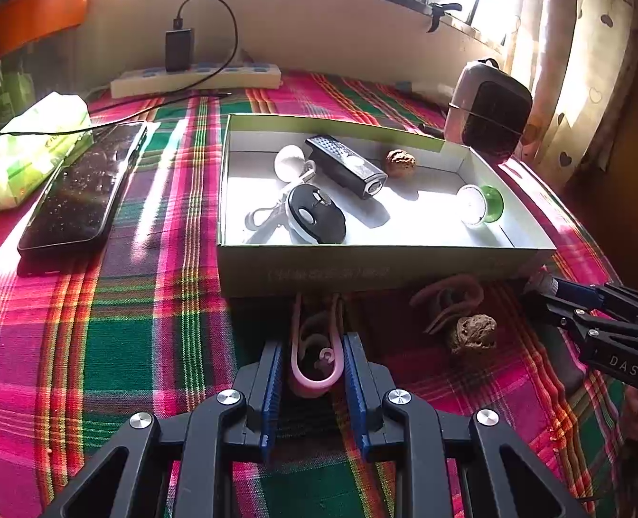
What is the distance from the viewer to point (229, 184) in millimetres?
194

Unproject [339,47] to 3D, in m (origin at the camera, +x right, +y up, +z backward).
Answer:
(0.043, 0.413, -0.462)

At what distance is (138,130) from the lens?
211mm

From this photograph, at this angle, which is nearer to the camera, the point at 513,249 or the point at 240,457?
the point at 240,457

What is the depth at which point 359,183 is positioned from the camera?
0.648ft

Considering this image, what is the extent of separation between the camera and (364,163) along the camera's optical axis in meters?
0.208

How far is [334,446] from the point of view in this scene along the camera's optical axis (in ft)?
0.336

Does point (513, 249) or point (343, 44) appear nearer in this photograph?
point (513, 249)

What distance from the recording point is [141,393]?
0.098 m

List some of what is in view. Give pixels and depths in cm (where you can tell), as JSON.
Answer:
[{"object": "charger", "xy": [179, 50], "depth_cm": 30.4}, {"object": "tissue pack", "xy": [27, 152]}, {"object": "phone", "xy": [85, 190], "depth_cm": 15.3}, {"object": "black key fob", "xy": [314, 217], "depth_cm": 15.8}, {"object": "open white box", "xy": [388, 271], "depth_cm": 14.2}, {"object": "walnut", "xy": [401, 161], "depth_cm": 22.9}]

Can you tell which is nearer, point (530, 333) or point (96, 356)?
point (96, 356)

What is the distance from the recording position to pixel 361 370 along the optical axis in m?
0.090

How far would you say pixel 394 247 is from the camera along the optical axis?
13.0cm

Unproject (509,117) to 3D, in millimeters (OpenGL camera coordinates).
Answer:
(252, 188, -293)

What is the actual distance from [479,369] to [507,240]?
0.470 feet

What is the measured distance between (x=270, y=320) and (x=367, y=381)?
0.064 meters

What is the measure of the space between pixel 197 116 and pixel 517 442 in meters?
0.349

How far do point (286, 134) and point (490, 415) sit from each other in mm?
230
